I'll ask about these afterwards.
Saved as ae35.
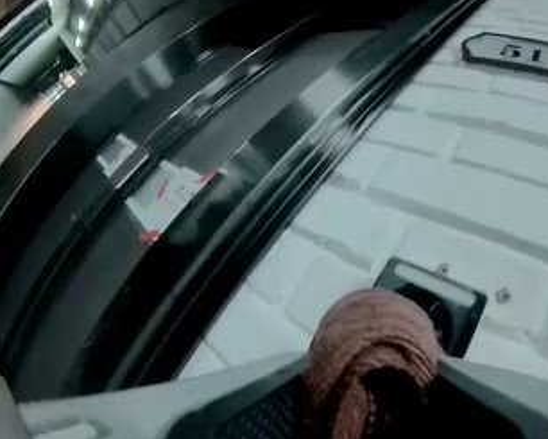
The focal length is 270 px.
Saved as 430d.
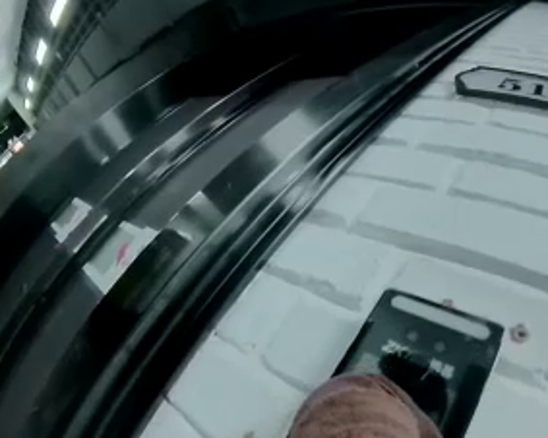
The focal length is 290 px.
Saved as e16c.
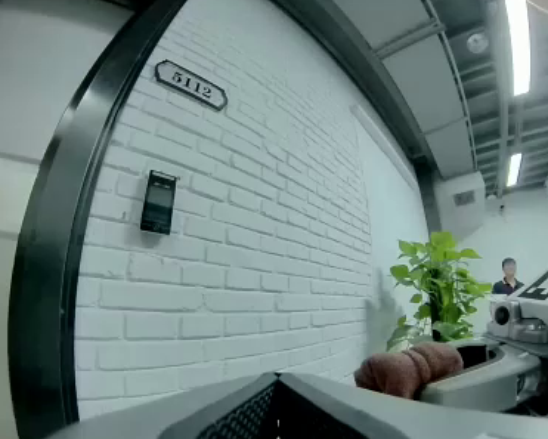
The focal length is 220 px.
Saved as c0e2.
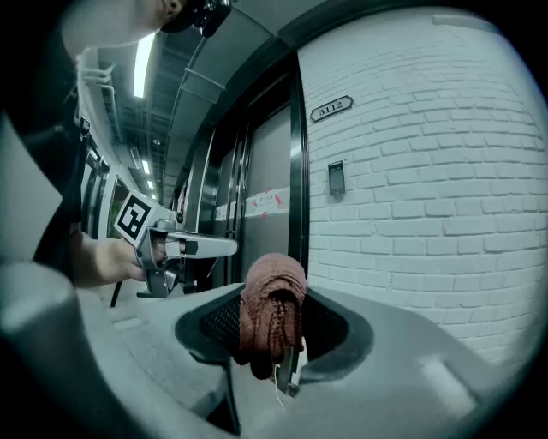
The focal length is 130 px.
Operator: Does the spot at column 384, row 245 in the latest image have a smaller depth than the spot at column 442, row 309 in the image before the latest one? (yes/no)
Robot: Yes
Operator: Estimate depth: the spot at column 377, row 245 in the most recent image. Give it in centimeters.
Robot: 41.3
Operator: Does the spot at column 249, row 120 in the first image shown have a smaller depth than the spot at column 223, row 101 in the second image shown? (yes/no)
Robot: Yes
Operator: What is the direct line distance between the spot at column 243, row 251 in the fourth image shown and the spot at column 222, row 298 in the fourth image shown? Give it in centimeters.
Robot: 132.1
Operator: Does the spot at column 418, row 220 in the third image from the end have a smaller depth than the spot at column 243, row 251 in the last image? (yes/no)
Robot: Yes
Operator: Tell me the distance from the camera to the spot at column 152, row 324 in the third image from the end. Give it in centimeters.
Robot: 20.6
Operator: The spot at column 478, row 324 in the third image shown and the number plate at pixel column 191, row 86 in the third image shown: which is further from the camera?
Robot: spot at column 478, row 324 in the third image shown
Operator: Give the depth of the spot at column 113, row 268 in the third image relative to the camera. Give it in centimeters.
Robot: 41.5
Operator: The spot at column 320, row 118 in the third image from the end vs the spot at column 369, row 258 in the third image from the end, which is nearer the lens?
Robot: spot at column 369, row 258 in the third image from the end
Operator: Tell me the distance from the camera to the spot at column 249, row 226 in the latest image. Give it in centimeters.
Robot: 128.9
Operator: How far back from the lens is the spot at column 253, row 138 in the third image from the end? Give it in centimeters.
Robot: 99.9
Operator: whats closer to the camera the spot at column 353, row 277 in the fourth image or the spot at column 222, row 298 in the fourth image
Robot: spot at column 222, row 298 in the fourth image
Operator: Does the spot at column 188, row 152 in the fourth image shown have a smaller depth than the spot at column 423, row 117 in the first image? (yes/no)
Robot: No
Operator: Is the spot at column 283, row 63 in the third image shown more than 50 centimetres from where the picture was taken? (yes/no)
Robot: Yes
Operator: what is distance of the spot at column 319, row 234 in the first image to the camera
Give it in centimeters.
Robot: 24.5
